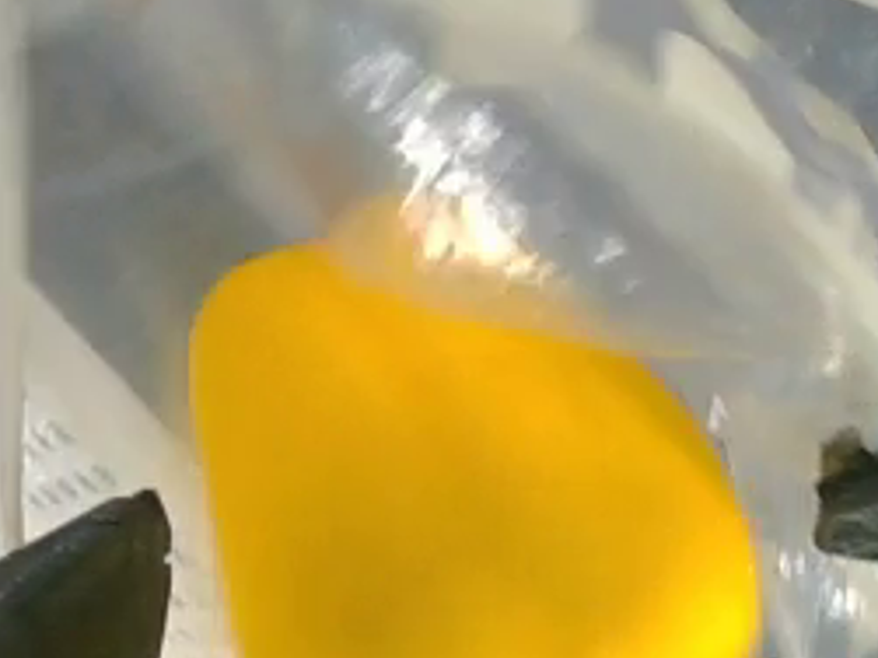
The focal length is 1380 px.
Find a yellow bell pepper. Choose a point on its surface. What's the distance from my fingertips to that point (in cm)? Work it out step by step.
Where the fingertips would meet: pixel (557, 527), depth ≈ 14.9 cm
Yellow bell pepper: pixel (487, 558), depth ≈ 17.5 cm
Forward = object depth - fingertip depth = 17.5 - 14.9 = 2.6 cm
Right of the fingertips ≈ -0.9 cm
Down from the fingertips ≈ 0.7 cm
Distance = sqrt(forward^2 + right^2 + down^2) = sqrt(2.6^2 + (-0.9)^2 + 0.7^2) = 2.8 cm
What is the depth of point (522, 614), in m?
0.173
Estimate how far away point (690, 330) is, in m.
0.182
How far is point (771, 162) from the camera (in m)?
0.174
